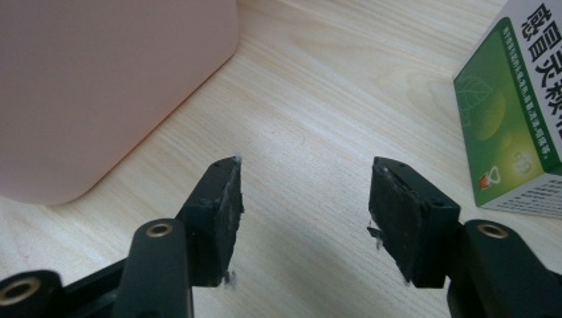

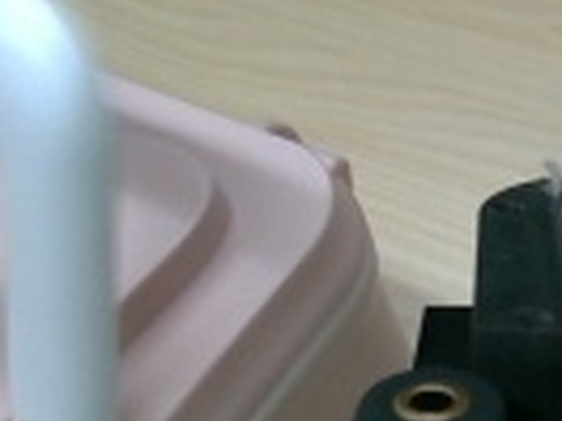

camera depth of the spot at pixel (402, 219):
38.4 cm.
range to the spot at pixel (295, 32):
49.3 cm.
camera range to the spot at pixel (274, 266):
20.5 cm.
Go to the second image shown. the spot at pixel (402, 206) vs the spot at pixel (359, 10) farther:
The spot at pixel (359, 10).
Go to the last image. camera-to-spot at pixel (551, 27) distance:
43.1 cm.
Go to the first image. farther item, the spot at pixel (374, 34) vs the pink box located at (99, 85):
The spot at pixel (374, 34).
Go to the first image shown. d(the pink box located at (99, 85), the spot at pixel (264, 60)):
9.6 cm.
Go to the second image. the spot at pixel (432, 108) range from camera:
42.1 cm.
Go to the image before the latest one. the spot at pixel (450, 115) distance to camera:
16.2 cm.
